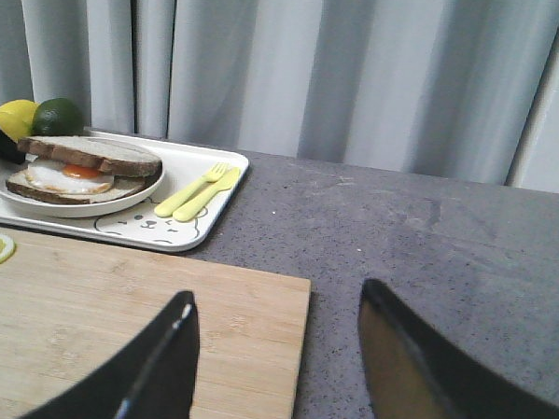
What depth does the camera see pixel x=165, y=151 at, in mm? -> 701
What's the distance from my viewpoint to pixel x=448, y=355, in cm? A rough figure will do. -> 8
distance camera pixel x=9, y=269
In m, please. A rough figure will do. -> 0.40
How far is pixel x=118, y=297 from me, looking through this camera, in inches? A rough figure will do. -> 15
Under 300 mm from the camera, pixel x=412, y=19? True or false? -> False
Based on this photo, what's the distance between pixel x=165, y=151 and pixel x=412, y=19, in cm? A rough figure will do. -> 41
